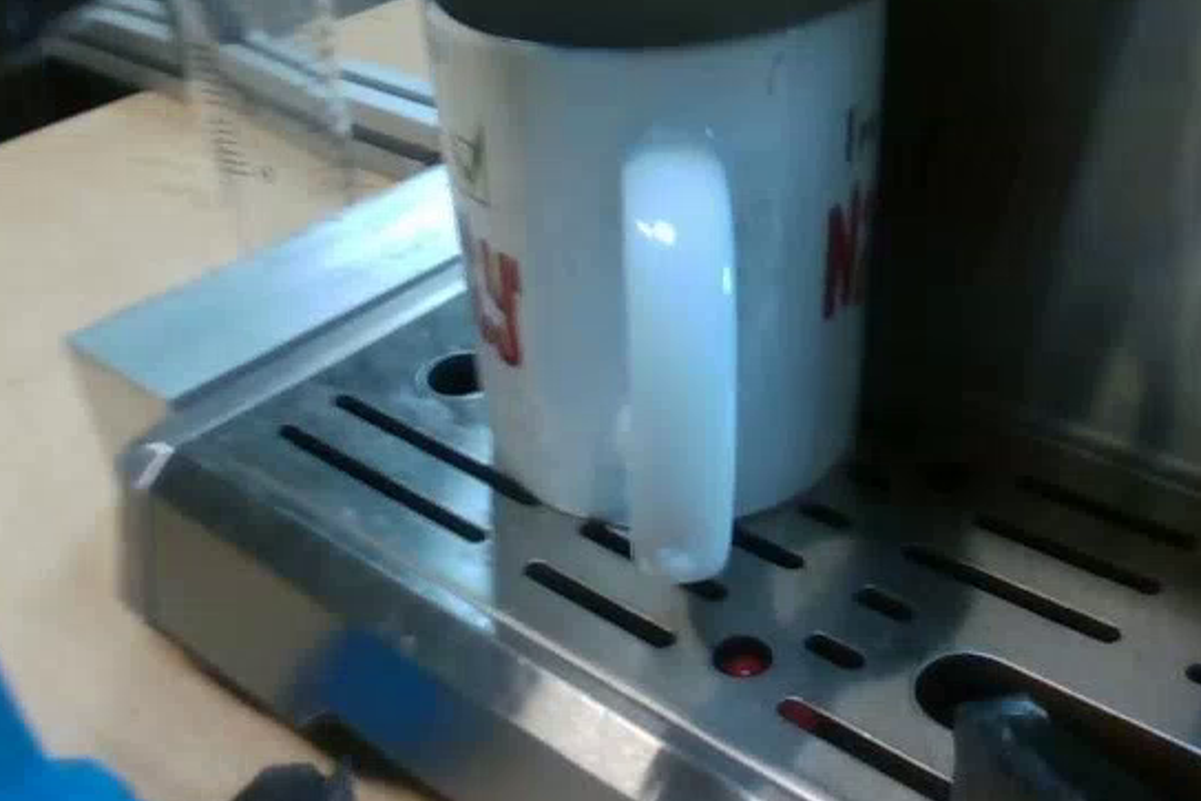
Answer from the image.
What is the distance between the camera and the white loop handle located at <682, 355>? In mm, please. 199 millimetres
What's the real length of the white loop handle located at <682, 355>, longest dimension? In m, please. 0.069 metres
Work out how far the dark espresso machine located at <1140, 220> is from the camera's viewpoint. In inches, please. 9.8 inches
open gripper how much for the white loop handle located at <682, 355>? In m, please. 0.016 metres
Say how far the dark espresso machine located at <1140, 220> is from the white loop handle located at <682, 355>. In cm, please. 10.4 centimetres
